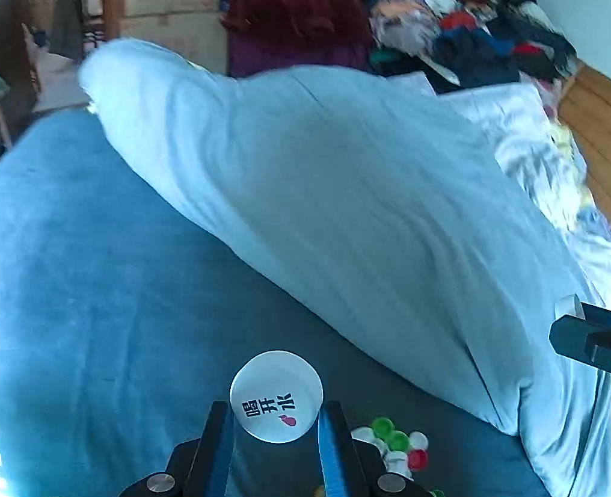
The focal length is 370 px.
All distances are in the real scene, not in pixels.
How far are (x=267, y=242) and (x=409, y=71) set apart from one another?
1.028 meters

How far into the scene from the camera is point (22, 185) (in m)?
0.660

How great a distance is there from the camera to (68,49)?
2.518 meters

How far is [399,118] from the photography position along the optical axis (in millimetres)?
928

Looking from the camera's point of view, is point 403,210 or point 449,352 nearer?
point 449,352

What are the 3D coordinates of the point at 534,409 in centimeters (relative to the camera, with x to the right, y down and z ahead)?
(34.0, 21.1, 42.5)

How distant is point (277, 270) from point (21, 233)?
1.656 ft

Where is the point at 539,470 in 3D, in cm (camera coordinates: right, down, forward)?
(37.9, 31.7, 41.4)

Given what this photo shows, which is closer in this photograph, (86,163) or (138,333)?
(138,333)

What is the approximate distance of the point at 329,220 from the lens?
2.135 feet

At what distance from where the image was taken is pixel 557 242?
26.37 inches

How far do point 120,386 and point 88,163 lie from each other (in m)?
0.566

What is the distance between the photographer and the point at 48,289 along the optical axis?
1.625ft

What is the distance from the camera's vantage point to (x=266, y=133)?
78.0cm

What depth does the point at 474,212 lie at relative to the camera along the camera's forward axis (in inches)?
27.54

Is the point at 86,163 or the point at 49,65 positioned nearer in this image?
the point at 86,163

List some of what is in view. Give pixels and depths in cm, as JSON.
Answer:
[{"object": "pale blue duvet", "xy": [361, 203], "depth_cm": 69.2}, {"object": "dark blue sheet", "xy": [103, 298], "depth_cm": 50.8}]

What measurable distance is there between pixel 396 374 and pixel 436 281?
163 millimetres
